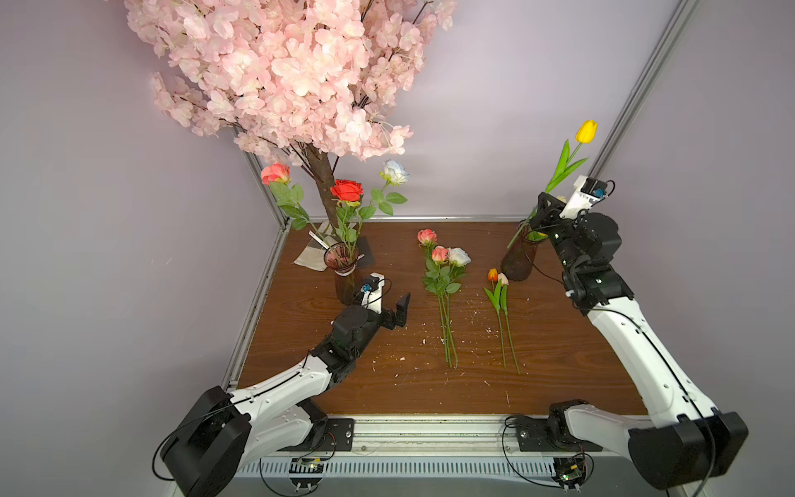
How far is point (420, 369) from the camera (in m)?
0.854
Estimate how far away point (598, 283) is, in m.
0.515
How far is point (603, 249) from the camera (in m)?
0.494
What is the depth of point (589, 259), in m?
0.518
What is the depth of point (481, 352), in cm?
88.7
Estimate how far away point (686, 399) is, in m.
0.397
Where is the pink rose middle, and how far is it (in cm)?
(439, 254), 105.5 cm
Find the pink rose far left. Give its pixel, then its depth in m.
(430, 282), 1.025 m
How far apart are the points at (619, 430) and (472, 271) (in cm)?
61.5
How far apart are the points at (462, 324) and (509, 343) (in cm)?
14.6
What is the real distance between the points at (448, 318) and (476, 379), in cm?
19.0
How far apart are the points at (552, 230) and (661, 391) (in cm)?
31.2
